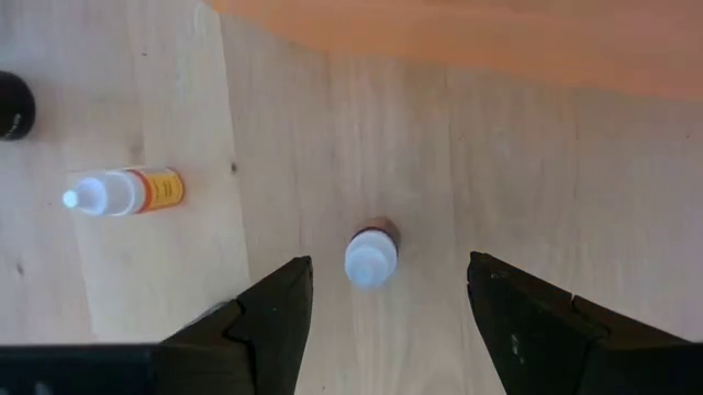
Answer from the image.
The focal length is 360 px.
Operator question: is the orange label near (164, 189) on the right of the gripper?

Nope.

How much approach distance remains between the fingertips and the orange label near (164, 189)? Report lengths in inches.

1.9 in.

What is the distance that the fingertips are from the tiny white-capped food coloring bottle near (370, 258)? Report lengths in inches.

0.3 in.

